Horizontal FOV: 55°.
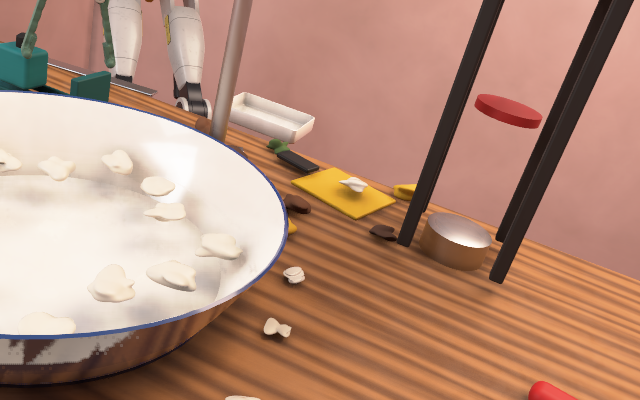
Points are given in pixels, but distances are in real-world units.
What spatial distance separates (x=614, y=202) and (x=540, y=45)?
29.03 inches

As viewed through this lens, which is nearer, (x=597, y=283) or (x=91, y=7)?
(x=597, y=283)

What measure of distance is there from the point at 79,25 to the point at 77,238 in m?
2.563

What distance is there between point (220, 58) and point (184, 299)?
237.1 cm

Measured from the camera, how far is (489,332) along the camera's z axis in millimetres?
839

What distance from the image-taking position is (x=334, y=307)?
79.9cm

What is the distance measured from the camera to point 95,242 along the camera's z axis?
2.559 ft

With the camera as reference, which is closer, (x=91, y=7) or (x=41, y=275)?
(x=41, y=275)

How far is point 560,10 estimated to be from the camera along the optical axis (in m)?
2.398

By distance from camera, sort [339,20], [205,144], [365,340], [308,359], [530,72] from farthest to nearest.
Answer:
[339,20]
[530,72]
[205,144]
[365,340]
[308,359]

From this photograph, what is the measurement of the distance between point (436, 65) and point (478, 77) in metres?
0.185

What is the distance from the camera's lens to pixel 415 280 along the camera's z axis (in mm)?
913

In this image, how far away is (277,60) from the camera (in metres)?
2.845

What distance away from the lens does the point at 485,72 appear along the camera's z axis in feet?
8.424

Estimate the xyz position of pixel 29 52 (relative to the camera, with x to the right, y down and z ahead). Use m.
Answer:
(-0.486, -0.247, 1.021)

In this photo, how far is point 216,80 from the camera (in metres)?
2.981

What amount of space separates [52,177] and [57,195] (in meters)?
0.059

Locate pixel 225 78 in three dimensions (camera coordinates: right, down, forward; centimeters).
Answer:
(-13.9, -17.9, 89.9)

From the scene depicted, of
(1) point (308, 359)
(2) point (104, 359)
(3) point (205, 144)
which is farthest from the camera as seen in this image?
(3) point (205, 144)

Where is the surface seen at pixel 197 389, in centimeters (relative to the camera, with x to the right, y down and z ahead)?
(-12.3, 19.1, 61.4)

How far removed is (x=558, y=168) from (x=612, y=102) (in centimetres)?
33.9

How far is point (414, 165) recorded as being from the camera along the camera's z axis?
2.808 m

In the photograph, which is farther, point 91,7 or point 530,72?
point 91,7
